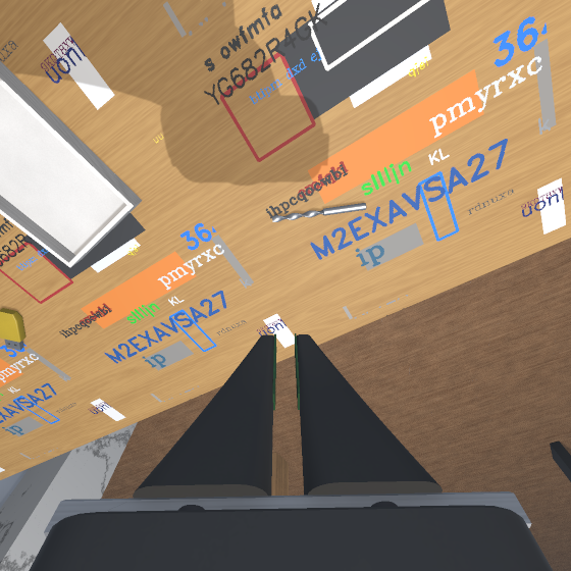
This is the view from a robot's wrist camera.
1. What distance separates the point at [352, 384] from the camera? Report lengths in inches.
53.3 in.
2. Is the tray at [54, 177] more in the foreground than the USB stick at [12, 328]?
Yes.
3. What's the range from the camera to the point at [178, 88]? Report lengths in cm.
16.8 cm.
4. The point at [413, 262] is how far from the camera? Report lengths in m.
0.225 m.
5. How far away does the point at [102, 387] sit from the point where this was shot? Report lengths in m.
0.300 m.
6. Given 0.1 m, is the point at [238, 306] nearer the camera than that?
No.
